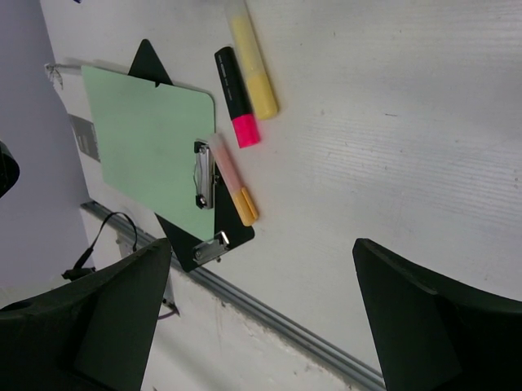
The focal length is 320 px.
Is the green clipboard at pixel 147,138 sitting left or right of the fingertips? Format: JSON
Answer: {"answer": "left"}
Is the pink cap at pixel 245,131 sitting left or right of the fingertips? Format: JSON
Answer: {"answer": "left"}
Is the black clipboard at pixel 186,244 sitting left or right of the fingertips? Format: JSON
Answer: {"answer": "left"}
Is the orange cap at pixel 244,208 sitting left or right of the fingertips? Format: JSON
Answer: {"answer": "left"}
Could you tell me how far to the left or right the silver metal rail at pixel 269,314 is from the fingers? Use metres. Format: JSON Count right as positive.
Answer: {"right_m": 0.009}
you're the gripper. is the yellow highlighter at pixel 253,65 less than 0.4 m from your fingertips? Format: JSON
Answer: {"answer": true}
